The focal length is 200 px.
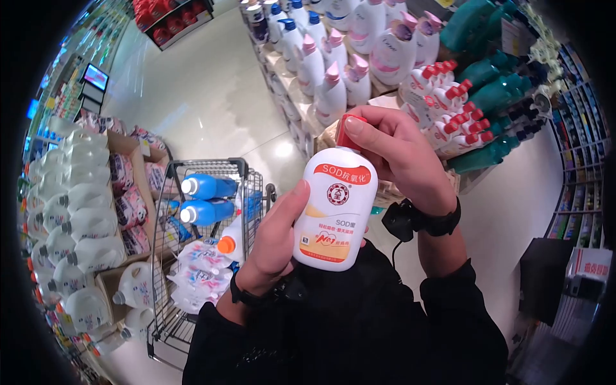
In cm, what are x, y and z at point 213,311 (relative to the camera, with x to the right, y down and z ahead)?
(-18.0, 19.1, 26.5)

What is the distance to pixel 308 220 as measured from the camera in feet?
0.593

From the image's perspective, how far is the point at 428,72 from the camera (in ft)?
1.064

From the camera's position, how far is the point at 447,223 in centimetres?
19.6

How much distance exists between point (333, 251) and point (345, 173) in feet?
0.240

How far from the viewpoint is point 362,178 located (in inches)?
6.50

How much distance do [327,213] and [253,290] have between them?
0.138 m

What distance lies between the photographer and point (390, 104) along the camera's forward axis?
459 mm

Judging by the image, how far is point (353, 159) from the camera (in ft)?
0.540

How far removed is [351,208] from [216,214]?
687 mm

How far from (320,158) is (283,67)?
0.663 metres

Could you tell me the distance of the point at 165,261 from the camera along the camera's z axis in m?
0.613

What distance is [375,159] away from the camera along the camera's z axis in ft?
0.591

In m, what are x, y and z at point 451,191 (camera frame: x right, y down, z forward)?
(0.142, -0.009, 0.176)

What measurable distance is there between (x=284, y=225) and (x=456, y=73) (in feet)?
1.937

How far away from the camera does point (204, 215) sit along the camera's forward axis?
659 mm

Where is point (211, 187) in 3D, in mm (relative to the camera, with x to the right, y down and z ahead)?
(-398, -49, 666)

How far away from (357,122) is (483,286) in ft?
4.354
